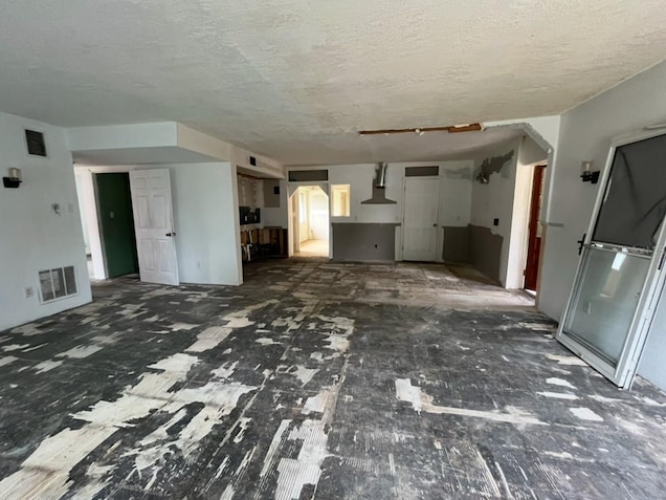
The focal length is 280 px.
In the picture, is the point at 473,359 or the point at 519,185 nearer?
the point at 473,359

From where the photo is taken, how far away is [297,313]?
3635mm

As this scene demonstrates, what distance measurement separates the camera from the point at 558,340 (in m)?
2.85

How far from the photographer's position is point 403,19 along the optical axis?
1589 millimetres

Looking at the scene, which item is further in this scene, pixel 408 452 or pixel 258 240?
pixel 258 240

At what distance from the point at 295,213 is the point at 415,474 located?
24.6 feet

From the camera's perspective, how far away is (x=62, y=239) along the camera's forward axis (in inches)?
151

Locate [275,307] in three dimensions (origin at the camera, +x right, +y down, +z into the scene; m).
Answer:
(-0.79, 0.79, 3.87)

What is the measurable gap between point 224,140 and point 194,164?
0.80 m

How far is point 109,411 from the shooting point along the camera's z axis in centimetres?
191

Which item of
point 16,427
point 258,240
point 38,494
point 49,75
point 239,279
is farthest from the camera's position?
point 258,240

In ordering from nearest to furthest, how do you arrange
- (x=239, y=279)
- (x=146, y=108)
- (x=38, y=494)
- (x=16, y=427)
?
(x=38, y=494) → (x=16, y=427) → (x=146, y=108) → (x=239, y=279)

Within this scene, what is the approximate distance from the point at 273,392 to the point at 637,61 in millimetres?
3682

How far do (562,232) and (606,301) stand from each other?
1.15m

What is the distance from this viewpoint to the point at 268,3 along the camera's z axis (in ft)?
4.74

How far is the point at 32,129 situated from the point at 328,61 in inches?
155

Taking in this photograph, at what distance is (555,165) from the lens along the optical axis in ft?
11.4

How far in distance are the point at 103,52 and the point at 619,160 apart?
418cm

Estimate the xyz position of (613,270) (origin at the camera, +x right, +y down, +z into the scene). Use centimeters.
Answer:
(246, 18, 248)

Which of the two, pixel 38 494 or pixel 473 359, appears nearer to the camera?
pixel 38 494

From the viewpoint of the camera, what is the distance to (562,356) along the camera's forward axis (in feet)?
8.45

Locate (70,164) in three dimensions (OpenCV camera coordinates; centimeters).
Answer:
(-368, -120, 393)

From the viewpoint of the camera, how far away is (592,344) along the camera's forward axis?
2513mm
